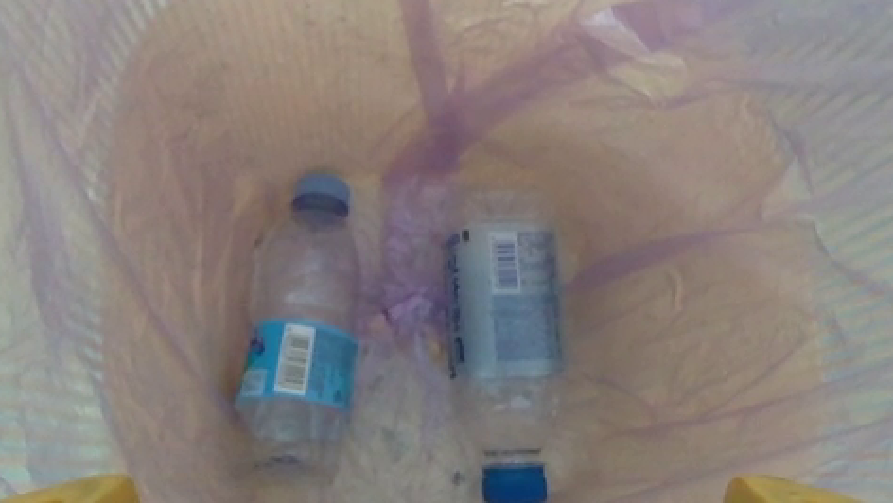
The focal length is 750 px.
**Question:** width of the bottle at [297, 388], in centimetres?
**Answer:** 4.8 cm

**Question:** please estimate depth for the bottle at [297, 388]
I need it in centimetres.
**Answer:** 33.5 cm

